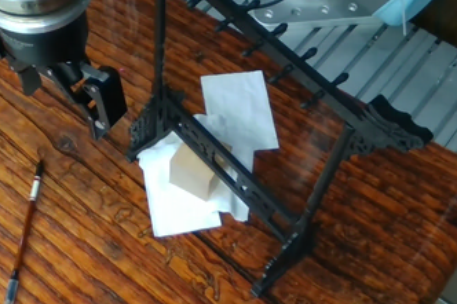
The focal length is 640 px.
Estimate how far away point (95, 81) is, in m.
0.537
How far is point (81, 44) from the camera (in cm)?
53.9
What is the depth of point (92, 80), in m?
0.538
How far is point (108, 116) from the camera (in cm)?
56.8
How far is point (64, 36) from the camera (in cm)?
51.3
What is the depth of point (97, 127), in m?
0.613
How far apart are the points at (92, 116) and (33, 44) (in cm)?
9.9
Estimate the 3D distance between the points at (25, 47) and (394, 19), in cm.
57.7
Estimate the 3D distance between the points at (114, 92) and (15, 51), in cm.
9.1
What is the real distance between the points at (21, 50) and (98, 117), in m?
0.102
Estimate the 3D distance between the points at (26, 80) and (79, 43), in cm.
12.8
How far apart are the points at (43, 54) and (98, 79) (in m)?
0.050
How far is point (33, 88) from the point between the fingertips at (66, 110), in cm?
4.4
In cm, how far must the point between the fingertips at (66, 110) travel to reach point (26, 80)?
4.9
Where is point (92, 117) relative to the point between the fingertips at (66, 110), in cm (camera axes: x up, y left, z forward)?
-1.2, -3.5, -6.1
